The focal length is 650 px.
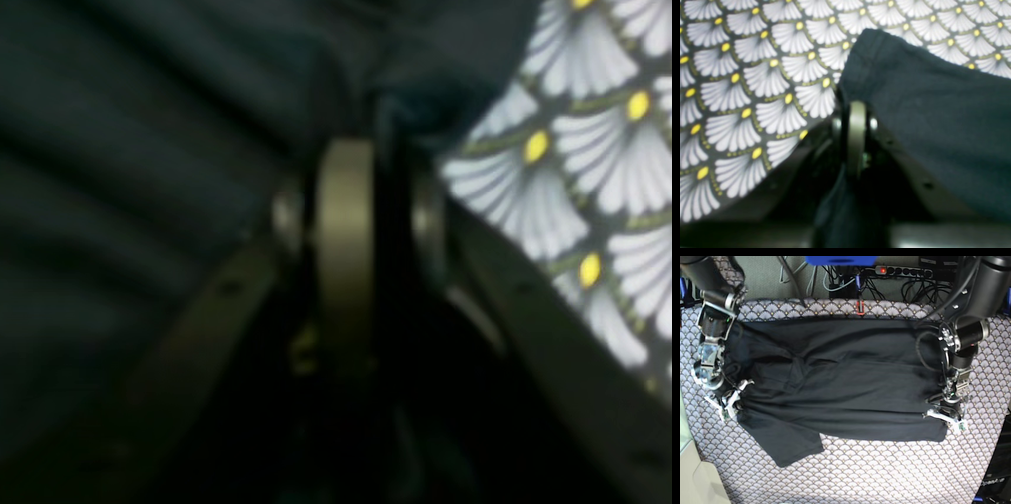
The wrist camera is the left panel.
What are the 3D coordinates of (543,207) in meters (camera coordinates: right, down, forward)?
(0.043, -0.009, 0.131)

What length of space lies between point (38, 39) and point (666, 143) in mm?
131

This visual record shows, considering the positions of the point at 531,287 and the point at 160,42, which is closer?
the point at 531,287

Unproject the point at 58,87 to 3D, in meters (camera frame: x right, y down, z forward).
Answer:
(-0.052, -0.031, 0.125)

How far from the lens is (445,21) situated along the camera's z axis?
126 mm

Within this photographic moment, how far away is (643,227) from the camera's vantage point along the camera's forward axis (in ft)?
0.433

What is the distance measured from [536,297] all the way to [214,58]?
0.259ft

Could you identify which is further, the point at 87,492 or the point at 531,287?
the point at 531,287

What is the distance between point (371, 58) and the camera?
0.123 meters

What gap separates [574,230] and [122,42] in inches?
3.84

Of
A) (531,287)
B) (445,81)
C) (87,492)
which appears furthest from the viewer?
(445,81)

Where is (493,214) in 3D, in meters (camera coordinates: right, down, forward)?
(0.033, -0.008, 0.130)

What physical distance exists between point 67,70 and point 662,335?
129mm

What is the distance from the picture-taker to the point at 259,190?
4.75 inches

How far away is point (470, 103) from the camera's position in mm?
122

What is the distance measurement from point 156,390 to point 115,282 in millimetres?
55

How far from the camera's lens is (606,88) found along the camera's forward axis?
0.137 m

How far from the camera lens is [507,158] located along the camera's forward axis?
13.2 cm

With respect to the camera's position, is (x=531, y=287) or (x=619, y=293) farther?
(x=619, y=293)

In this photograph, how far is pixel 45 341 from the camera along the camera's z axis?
0.379ft

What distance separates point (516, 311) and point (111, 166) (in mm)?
81

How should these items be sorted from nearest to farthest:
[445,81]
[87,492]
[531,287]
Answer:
[87,492] < [531,287] < [445,81]

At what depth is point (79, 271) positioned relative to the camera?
0.119 meters
